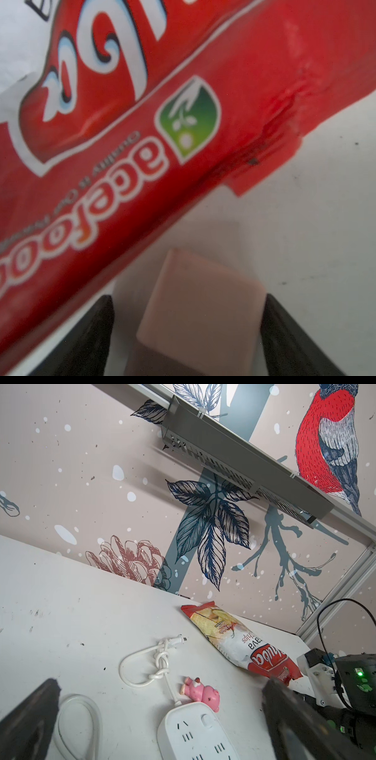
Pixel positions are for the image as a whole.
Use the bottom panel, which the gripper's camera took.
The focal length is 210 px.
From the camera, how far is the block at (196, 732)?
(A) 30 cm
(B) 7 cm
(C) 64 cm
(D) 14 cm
A
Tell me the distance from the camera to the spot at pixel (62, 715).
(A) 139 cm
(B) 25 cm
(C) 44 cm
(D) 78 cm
B
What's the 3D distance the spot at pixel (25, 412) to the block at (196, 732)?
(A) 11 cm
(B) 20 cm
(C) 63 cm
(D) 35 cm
C
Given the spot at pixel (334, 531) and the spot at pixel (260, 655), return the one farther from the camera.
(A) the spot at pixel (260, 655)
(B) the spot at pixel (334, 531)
B
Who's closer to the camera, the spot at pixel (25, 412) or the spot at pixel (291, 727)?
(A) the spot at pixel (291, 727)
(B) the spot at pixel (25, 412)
A
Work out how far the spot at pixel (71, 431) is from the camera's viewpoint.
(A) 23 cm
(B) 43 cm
B
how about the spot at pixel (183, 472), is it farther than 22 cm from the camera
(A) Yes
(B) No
A
